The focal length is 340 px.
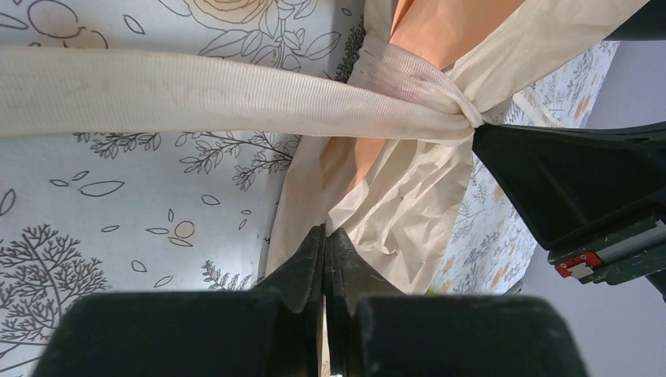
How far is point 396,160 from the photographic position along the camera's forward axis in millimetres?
164

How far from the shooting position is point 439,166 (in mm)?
187

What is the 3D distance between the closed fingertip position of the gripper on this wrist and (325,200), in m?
0.017

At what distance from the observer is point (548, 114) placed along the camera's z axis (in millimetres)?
416

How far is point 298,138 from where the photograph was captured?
149 millimetres

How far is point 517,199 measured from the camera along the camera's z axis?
190 millimetres

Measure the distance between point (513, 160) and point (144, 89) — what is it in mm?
182

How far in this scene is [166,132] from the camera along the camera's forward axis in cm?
10.9

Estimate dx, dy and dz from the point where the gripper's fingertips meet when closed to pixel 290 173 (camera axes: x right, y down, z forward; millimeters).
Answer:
(-17, -27, -2)

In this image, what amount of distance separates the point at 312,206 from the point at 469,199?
0.227 m

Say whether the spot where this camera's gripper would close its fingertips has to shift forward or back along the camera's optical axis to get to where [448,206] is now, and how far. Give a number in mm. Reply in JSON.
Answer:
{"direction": "forward", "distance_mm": 55}

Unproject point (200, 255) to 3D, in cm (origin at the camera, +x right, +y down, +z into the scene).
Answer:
(-5.3, 2.5, 13.4)

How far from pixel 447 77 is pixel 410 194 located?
0.229 ft

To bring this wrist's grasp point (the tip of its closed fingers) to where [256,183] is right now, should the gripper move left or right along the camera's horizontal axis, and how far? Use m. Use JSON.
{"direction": "left", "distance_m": 0.030}

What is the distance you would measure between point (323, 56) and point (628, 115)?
2.290ft

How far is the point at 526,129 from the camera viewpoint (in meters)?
0.183

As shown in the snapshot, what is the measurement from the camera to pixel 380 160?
152 millimetres

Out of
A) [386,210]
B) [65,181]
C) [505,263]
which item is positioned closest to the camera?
[65,181]

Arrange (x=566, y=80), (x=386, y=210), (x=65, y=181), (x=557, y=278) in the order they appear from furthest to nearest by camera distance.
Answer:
1. (x=557, y=278)
2. (x=566, y=80)
3. (x=386, y=210)
4. (x=65, y=181)

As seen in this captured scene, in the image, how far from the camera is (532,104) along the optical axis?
36.1 cm

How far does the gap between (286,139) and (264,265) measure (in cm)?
6.1

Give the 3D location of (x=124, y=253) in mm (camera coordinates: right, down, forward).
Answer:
(-71, 21, 112)

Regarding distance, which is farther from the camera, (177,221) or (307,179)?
(307,179)

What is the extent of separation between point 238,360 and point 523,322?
2.6cm

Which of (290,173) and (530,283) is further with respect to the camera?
(530,283)

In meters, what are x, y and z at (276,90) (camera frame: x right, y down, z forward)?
(-0.019, -0.034, 0.113)

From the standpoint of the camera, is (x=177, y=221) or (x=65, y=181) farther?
(x=177, y=221)
